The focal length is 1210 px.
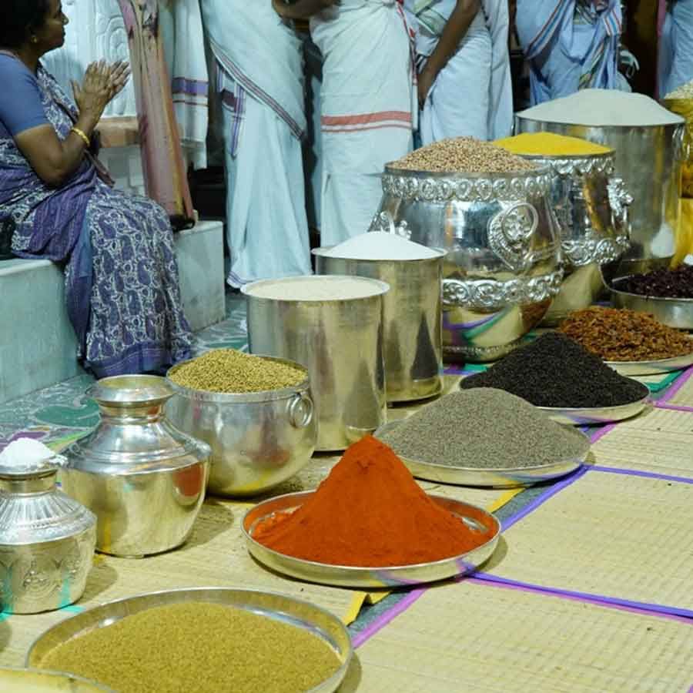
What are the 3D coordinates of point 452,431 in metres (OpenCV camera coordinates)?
(0.17, 0.13, 1.91)

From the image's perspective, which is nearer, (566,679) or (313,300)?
(566,679)

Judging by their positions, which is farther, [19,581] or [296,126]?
[296,126]

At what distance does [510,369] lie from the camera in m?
2.24

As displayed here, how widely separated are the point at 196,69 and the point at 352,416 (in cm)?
237

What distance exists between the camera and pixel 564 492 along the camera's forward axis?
6.04 ft

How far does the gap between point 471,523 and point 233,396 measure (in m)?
0.37

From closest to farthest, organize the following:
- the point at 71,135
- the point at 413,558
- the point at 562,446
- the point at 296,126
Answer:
the point at 413,558 < the point at 562,446 < the point at 71,135 < the point at 296,126

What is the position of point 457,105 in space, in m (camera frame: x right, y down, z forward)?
(0.42, -0.90, 4.56)

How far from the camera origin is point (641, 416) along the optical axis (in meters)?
2.23

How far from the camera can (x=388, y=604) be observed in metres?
1.46

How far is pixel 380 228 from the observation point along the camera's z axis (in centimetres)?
256

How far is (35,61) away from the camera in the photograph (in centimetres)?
313

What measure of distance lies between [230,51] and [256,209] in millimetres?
556

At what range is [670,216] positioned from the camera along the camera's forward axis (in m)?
3.32

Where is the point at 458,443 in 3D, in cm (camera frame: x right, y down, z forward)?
(17, 15, 189)

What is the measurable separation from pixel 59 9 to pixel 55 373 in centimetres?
92

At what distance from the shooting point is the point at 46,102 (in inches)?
124

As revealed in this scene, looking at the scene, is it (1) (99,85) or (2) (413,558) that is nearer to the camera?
(2) (413,558)

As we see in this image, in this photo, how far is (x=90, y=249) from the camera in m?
3.12

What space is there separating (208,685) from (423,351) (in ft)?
3.89

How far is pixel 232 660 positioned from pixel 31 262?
2.02m

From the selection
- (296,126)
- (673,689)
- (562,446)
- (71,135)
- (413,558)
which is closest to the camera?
(673,689)
